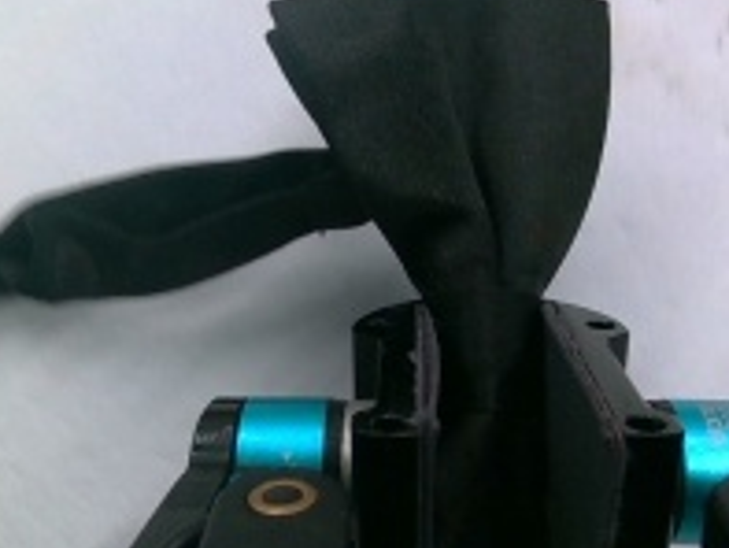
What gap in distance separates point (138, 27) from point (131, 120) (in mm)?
21

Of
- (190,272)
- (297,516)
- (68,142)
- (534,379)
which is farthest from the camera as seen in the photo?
(68,142)

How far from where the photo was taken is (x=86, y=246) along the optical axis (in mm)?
114

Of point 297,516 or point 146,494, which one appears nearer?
point 297,516

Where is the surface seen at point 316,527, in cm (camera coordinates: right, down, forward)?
(-0.4, 2.1, 6.6)

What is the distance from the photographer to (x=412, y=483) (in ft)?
0.253

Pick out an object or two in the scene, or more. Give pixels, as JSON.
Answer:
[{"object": "black bow tie", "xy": [471, 112]}]

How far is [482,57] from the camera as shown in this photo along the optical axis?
0.100 metres

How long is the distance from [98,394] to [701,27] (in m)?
0.127

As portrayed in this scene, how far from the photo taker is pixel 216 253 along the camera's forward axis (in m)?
0.110

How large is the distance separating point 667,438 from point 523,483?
21 mm

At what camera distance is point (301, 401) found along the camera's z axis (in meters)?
0.086

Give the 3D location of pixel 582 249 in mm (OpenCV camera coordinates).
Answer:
(37, -4, 135)

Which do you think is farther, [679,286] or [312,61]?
[679,286]

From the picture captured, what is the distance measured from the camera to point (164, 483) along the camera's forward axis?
12.6 cm

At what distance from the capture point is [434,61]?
0.098 metres

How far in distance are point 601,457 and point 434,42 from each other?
53 mm

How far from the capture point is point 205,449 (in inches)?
3.24
